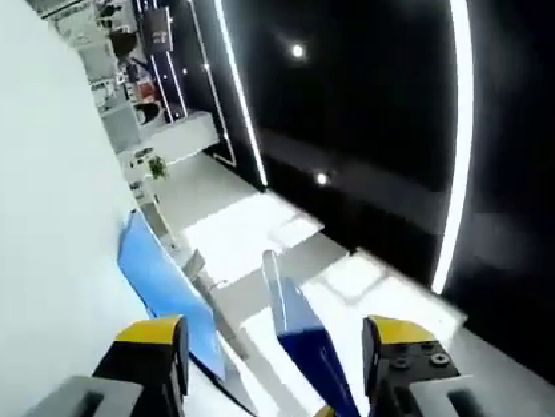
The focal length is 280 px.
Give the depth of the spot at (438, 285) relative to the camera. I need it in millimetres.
2295
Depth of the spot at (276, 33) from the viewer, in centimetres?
301.0
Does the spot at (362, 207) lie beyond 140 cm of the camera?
Yes.
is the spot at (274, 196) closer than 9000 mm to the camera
Yes.
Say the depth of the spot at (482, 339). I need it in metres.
2.022
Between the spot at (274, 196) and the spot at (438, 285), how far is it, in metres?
3.348
